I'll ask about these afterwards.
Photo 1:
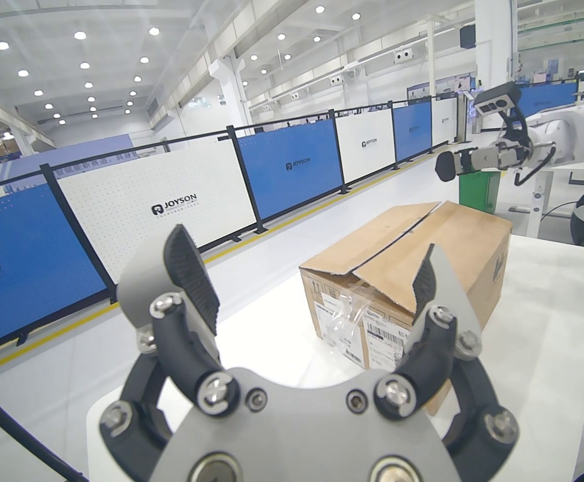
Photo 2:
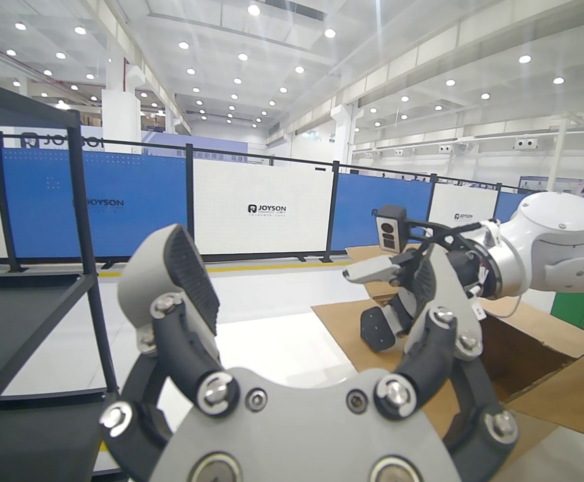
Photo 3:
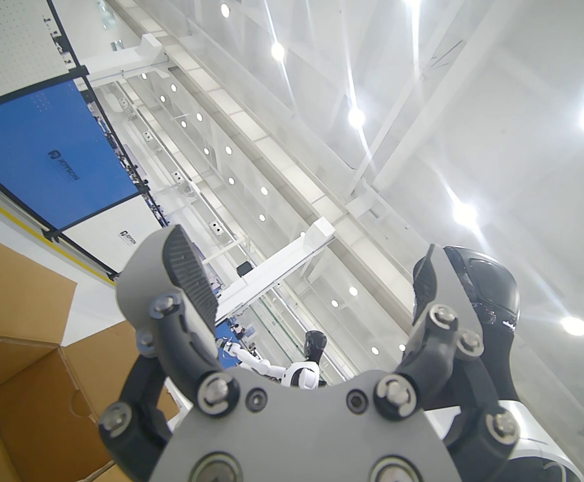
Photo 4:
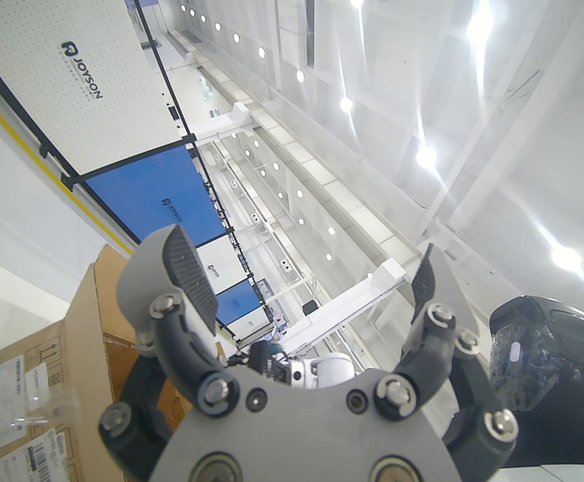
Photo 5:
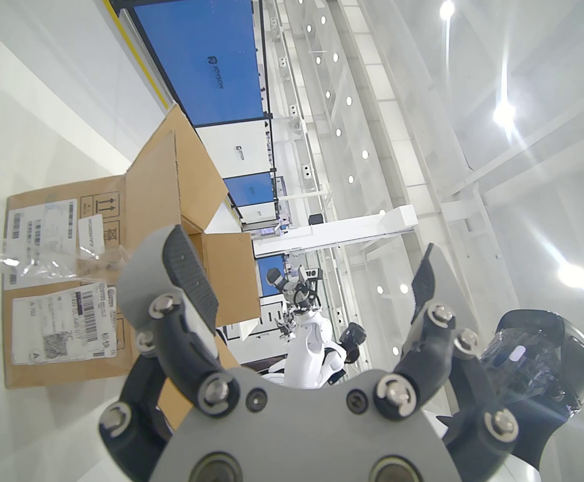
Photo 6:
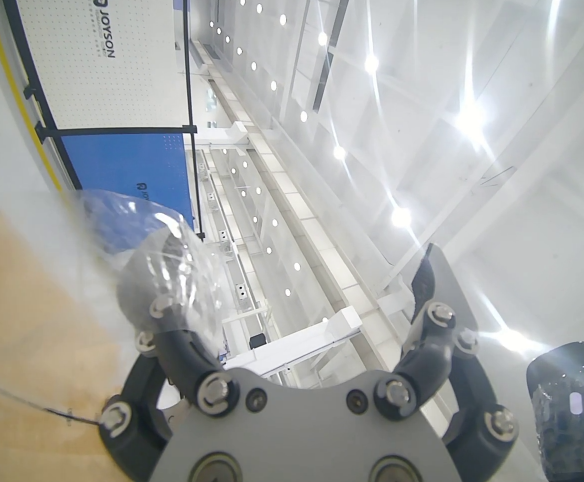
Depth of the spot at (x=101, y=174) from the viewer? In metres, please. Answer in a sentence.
I'd estimate 2.21m.
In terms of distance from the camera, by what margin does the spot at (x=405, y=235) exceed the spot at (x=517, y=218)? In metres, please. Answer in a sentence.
I'd say 1.78m.
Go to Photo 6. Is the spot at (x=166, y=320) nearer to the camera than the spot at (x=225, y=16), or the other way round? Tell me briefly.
Closer: the spot at (x=166, y=320)
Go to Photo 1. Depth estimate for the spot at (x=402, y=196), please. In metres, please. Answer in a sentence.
It's roughly 2.80m from the lens.
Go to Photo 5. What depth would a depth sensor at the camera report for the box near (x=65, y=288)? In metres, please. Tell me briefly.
Approximately 0.28m.
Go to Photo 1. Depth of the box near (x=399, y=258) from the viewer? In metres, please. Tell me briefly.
0.33m, roughly.
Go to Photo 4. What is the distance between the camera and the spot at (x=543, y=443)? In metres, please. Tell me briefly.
Somewhere near 0.28m.
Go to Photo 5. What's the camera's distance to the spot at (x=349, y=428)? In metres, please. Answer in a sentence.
The spot at (x=349, y=428) sits about 0.05m away.
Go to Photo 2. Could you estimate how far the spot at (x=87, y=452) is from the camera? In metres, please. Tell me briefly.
Roughly 0.49m.
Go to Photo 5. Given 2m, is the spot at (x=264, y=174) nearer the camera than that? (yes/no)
No
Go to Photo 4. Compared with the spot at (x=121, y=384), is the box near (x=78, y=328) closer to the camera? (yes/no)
Yes
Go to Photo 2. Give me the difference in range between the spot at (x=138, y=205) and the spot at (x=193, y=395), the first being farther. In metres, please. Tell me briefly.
2.08m more distance.
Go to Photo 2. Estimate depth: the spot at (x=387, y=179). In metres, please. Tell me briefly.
About 2.70m from the camera.
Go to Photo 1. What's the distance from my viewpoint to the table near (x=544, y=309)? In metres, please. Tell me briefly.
Close to 0.39m.
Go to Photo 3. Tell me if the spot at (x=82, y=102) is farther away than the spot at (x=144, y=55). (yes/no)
No
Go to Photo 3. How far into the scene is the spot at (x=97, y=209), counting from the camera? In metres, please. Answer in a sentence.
The depth is 2.65m.
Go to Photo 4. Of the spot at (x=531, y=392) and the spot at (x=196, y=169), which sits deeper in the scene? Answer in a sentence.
The spot at (x=196, y=169) lies farther out.
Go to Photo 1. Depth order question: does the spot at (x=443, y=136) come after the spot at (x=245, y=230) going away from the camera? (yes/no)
Yes
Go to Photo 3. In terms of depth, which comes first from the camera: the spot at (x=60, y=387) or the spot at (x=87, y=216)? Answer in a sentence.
The spot at (x=60, y=387) is nearer.
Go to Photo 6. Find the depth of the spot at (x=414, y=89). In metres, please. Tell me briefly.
Estimated at 4.65m.
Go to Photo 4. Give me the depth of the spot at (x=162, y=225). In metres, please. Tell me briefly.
Maybe 2.76m.
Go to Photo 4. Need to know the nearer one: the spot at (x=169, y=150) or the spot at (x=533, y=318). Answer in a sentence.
That would be the spot at (x=533, y=318).
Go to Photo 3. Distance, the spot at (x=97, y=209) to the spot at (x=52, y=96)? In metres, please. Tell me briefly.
Straight line: 1.28m.
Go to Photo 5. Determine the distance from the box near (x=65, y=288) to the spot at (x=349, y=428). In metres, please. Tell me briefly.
Just about 0.35m.
